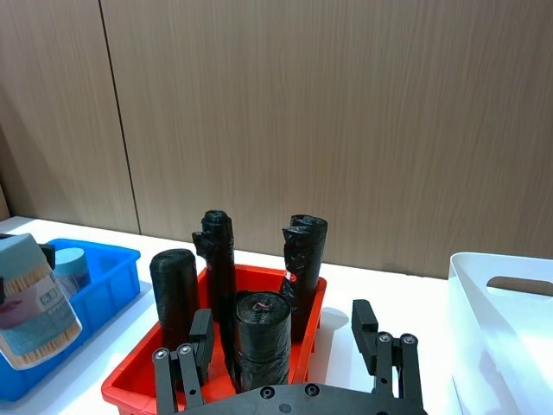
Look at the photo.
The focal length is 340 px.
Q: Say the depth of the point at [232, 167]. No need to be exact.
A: Around 64 cm.
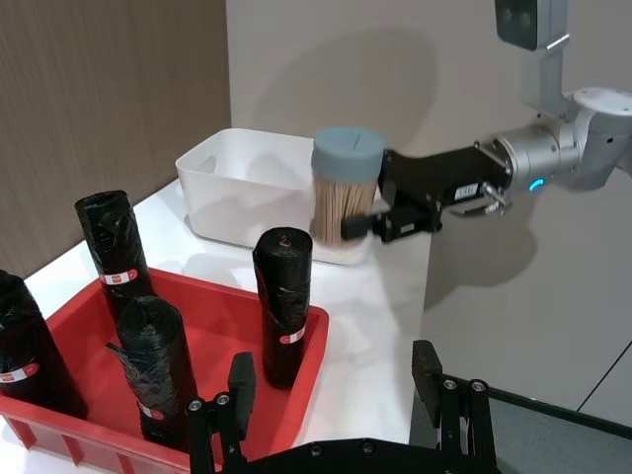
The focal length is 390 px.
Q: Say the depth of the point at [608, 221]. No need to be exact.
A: Around 77 cm.
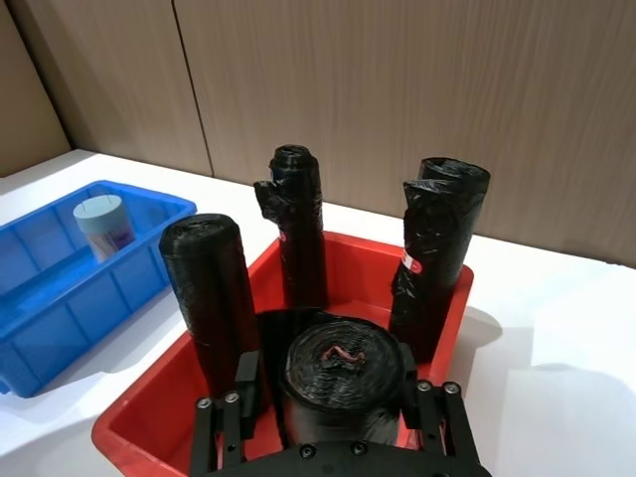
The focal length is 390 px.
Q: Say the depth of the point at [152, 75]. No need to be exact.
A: Around 62 cm.
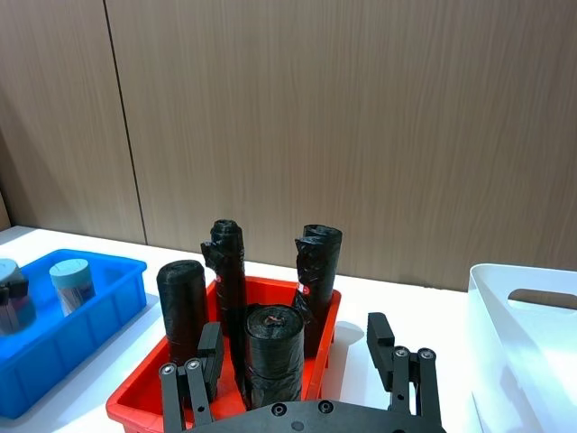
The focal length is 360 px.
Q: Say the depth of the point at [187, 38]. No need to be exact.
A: Around 59 cm.
